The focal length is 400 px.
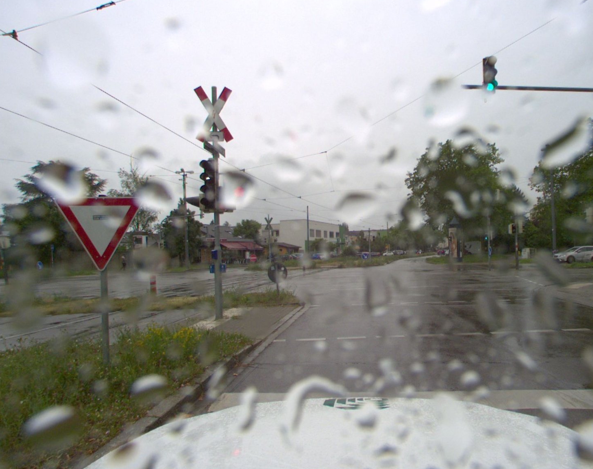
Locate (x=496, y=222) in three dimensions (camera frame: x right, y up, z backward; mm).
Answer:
(25705, 1554, -47681)

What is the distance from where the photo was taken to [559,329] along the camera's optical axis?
659 cm

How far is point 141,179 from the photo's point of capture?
4963 centimetres

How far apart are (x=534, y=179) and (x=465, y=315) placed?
36906 millimetres

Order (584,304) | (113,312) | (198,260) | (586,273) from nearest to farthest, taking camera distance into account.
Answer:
(584,304) < (113,312) < (586,273) < (198,260)

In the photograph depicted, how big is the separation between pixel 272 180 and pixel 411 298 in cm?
545

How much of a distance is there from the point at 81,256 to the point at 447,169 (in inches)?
1852

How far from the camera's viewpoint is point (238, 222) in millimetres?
71752

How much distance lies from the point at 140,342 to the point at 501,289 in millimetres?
12269

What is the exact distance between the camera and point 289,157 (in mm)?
9529

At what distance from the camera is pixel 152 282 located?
48.1 ft

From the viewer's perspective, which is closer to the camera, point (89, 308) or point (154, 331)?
point (154, 331)

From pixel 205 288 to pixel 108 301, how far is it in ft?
13.4

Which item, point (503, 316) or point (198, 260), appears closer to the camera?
point (503, 316)

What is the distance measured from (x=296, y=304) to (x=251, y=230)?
194ft

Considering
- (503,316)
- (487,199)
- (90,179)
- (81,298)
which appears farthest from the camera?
(90,179)

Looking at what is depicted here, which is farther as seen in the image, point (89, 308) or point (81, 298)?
point (81, 298)

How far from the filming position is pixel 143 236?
44.5 metres

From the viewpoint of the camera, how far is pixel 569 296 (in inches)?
423

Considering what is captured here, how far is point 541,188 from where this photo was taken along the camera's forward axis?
37.5 m

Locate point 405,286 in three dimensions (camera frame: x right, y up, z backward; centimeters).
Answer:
(436, -205, -1529)

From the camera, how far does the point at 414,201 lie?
51.2 m

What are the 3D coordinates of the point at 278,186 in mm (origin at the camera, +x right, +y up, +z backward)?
(-368, 1126, -9547)
